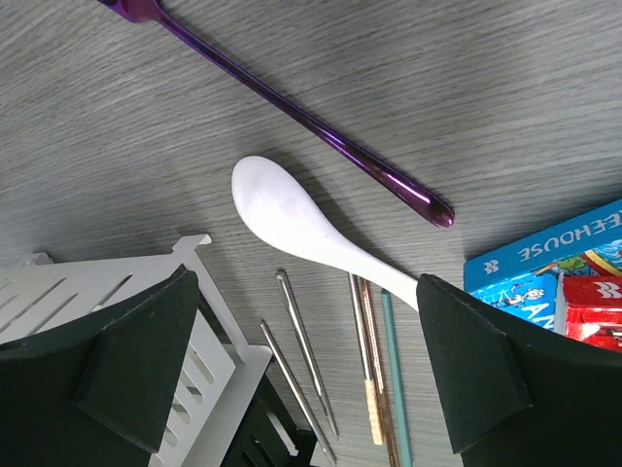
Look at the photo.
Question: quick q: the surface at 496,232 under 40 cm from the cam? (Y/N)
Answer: Y

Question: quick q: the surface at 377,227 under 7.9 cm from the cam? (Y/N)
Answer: N

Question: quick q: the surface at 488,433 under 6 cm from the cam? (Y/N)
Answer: N

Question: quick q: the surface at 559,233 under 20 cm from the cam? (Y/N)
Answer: Y

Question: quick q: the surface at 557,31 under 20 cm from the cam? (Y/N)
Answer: Y

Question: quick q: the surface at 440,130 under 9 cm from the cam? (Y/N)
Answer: N

